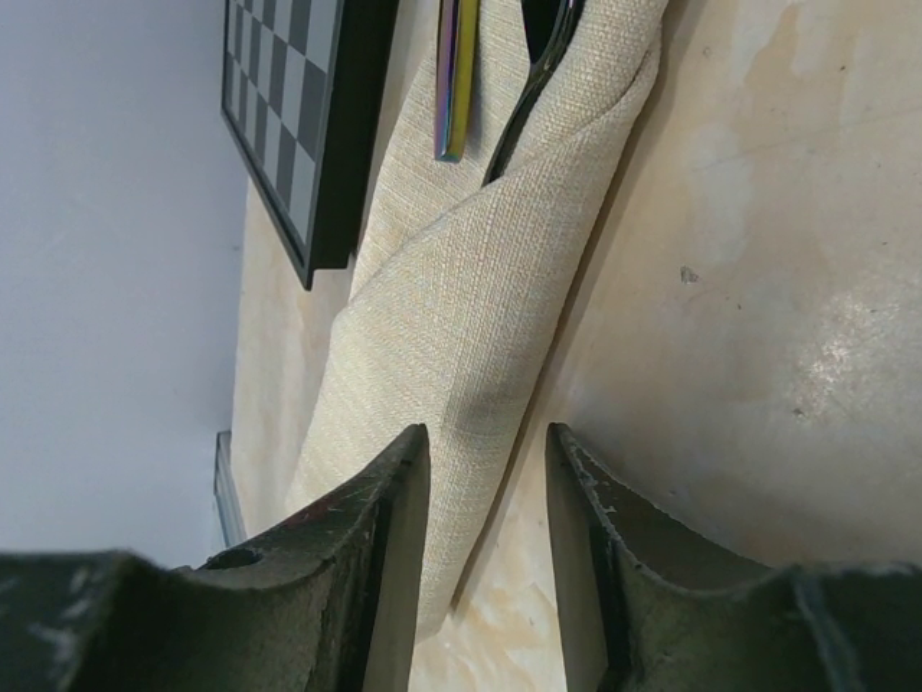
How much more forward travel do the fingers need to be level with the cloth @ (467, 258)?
2.4 cm
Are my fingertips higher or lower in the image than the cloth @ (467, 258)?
lower
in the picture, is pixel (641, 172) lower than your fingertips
no
